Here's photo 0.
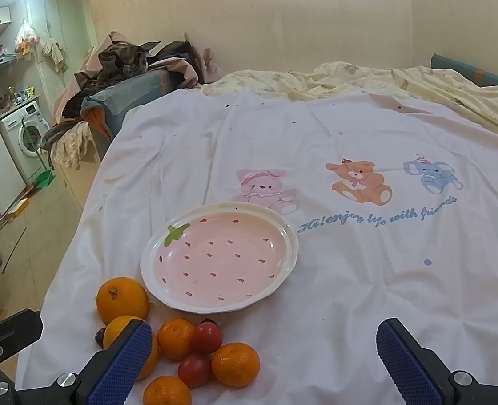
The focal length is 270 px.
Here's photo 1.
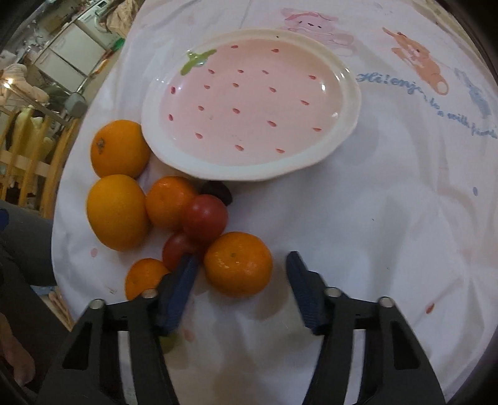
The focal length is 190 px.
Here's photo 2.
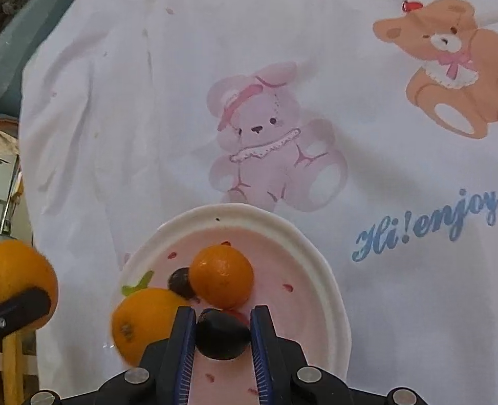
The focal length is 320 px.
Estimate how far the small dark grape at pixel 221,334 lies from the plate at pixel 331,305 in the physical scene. 71 millimetres
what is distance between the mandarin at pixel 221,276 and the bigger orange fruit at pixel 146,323 58 millimetres
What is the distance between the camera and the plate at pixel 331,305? 162 millimetres
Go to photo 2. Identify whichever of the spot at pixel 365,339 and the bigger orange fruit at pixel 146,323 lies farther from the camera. the bigger orange fruit at pixel 146,323
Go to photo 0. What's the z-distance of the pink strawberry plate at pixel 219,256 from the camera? 359 millimetres
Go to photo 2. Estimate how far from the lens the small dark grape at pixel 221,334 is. 119 millimetres
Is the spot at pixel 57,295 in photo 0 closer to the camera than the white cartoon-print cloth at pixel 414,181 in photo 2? no
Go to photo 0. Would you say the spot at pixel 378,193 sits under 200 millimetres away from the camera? no
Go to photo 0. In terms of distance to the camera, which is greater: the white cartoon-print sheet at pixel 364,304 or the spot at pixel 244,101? the spot at pixel 244,101
